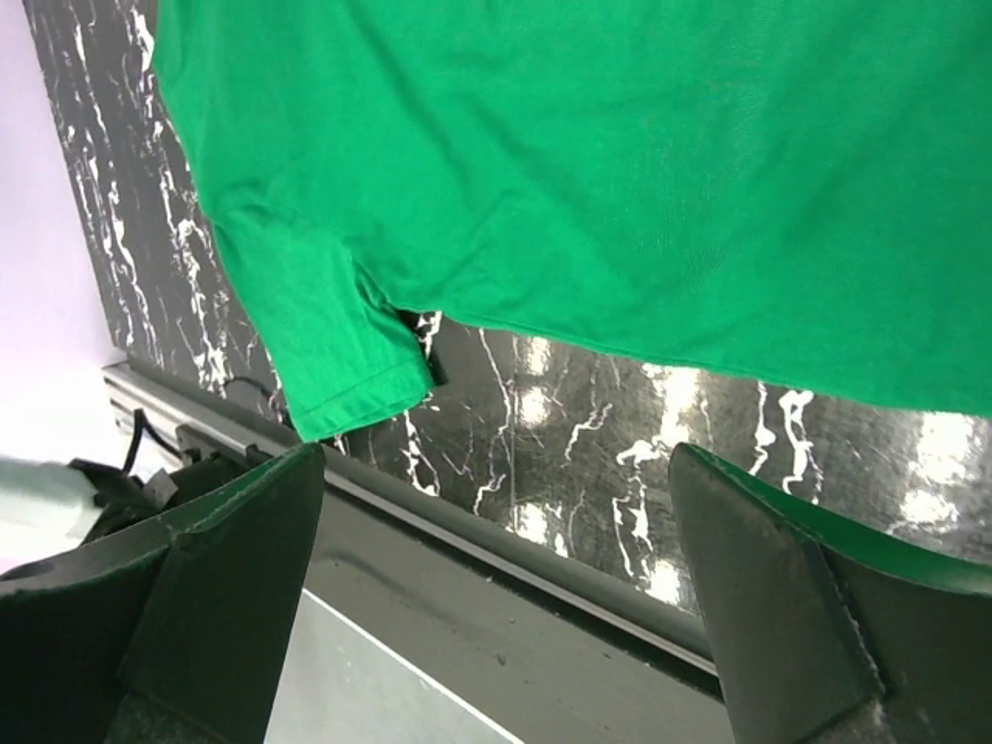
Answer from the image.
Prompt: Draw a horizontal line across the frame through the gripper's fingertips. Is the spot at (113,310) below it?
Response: No.

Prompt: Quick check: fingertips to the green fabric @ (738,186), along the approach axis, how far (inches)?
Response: It's 4.4 in.

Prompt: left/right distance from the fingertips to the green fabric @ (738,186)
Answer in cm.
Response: 8.8 cm right, roughly.

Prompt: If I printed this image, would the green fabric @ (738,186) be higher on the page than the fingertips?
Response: Yes.

